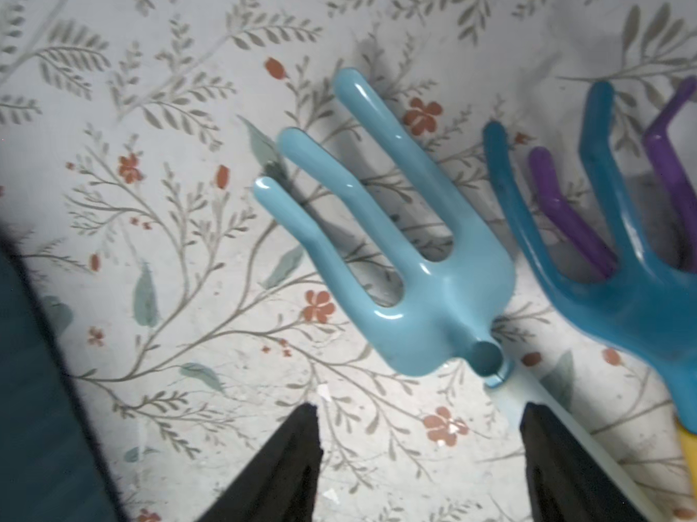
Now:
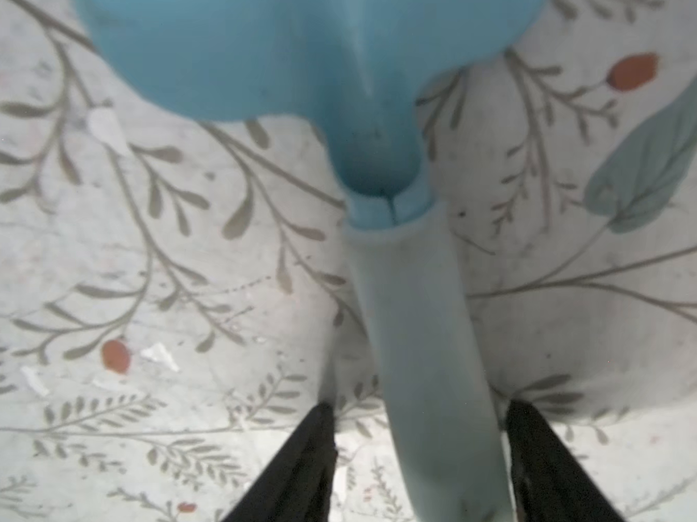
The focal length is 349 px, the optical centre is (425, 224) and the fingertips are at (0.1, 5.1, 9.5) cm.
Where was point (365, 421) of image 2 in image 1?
out of view
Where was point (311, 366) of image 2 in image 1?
[406, 502]
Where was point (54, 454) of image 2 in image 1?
out of view
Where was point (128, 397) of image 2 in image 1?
[314, 520]
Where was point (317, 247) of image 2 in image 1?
[406, 437]
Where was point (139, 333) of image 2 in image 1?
[323, 483]
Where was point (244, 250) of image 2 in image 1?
[374, 440]
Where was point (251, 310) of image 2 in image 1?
[376, 470]
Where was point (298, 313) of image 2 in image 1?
[398, 471]
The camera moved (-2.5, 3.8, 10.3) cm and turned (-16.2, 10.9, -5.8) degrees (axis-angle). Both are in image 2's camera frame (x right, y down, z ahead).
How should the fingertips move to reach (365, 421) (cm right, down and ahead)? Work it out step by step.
Same point in image 1: out of view, so can't triangulate
Depth by eye ≈ 9.9 cm
Right of the camera ≈ -1.7 cm
Down from the camera ≈ 5.2 cm
Offset = (right, down, depth) - fingertips = (-1.7, 5.2, 9.9) - (0.1, 5.1, 9.5) = (-1.8, 0.1, 0.4) cm
Would the fingertips close on that exact spot? yes
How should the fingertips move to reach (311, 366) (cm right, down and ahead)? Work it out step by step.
Same point in image 1: (406, 502)
Lens distortion: small, but non-square pixels can throw off triangulation
Depth by eye ≈ 9.1 cm
Right of the camera ≈ -3.0 cm
Down from the camera ≈ 3.4 cm
Offset = (right, down, depth) - fingertips = (-3.0, 3.4, 9.1) - (0.1, 5.1, 9.5) = (-3.1, -1.7, -0.4) cm
Would the fingertips close on that exact spot? maybe
